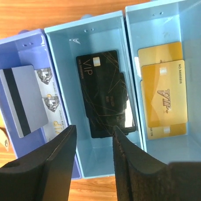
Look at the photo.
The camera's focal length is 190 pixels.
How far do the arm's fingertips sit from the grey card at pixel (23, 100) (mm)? roughly 131 mm
